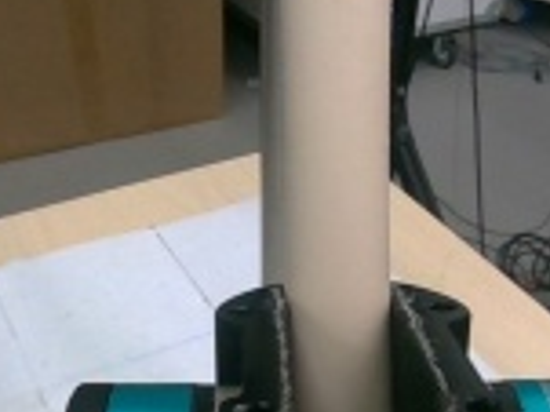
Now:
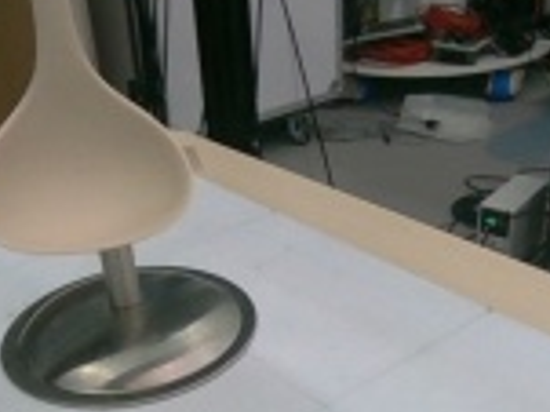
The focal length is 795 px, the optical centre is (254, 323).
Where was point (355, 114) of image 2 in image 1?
[506, 39]
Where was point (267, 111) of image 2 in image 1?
[427, 26]
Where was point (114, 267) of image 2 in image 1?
out of view
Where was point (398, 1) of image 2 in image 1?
out of view
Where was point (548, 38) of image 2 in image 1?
out of view
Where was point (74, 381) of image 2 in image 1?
out of view
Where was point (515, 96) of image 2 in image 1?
out of view
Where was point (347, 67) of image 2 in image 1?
out of view
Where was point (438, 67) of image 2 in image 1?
out of view
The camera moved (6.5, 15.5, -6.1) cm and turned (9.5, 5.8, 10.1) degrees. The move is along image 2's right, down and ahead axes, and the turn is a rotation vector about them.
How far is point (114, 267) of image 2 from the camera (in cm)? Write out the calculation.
Match in image 1: out of view, so can't triangulate
Depth ≈ 44.2 cm
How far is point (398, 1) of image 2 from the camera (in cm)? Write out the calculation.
Match in image 1: out of view, so can't triangulate
Depth ≈ 304.3 cm
